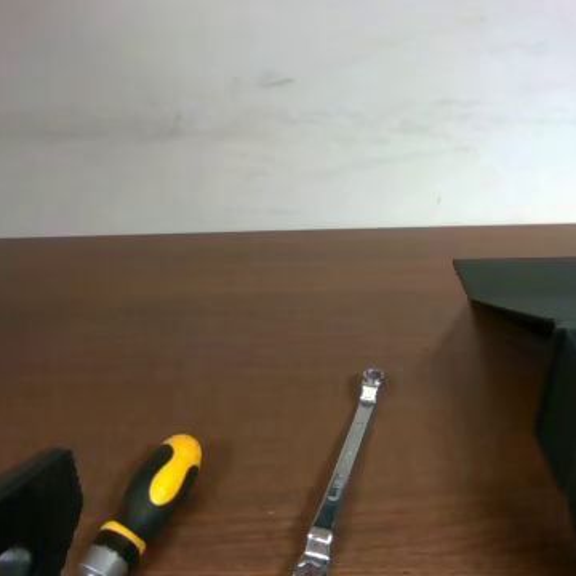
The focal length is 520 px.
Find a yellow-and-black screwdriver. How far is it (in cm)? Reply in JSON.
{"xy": [164, 479], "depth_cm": 27.4}
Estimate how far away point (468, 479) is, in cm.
30.5
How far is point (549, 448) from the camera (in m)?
0.314
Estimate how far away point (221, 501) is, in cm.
29.5
